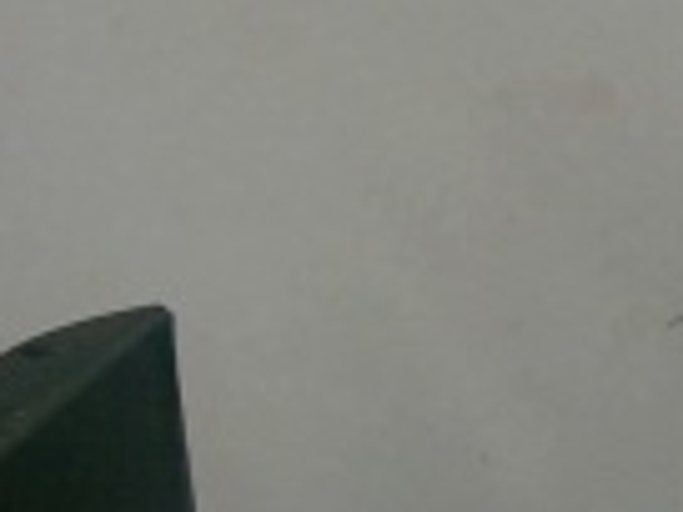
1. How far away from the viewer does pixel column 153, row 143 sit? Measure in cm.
22.0 cm
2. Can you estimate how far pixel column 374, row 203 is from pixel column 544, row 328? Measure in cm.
4.1 cm
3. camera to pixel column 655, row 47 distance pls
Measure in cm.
21.2 cm
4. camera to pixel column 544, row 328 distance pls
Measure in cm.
18.6 cm
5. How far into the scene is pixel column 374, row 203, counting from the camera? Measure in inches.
8.1 in
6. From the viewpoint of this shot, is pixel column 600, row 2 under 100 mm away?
no
